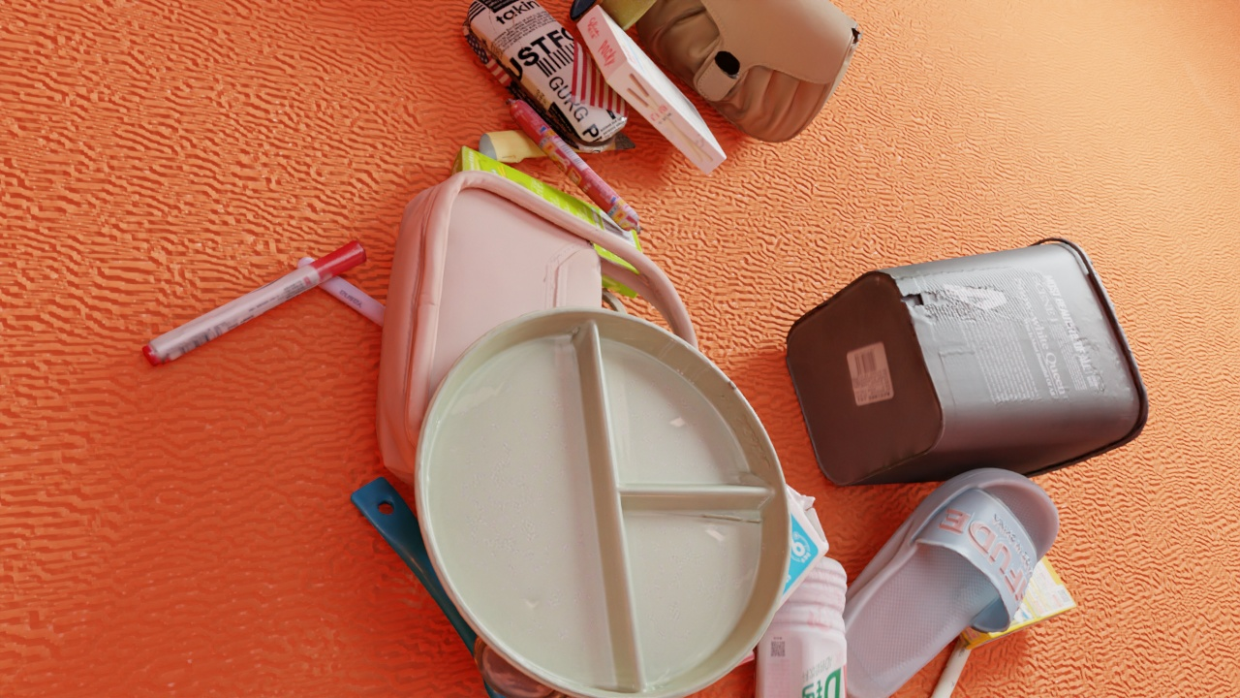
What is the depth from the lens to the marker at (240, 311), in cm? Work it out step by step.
Opposite edges: (146, 357), (364, 248)
Physical span across the view ≈ 15.0 cm
Apparent span = √((364 − 146)² + (357 − 248)²) = 244 px
Focal length ≈ 890 px
Depth = focal length × physical span ÷ apparent span = 890 × 15.0 ÷ 244 = 54.7 cm
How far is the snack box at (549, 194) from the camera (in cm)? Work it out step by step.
Opposite edges: (456, 155), (638, 296)
Physical span across the view ≈ 17.6 cm
Apparent span = √((638 − 456)² + (296 − 155)²) = 230 px
Depth = focal length × physical span ÷ apparent span = 890 × 17.6 ÷ 230 = 68.1 cm
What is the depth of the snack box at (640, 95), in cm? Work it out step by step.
Opposite edges: (573, 8), (716, 168)
Physical span across the view ≈ 18.6 cm
Apparent span = √((716 − 573)² + (168 − 8)²) = 215 px
Depth = focal length × physical span ÷ apparent span = 890 × 18.6 ÷ 215 = 77.0 cm
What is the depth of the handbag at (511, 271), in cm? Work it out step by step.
Opposite edges: (376, 435), (677, 291)
Physical span across the view ≈ 22.4 cm
Apparent span = √((677 − 376)² + (435 − 291)²) = 334 px
Depth = focal length × physical span ÷ apparent span = 890 × 22.4 ÷ 334 = 59.7 cm
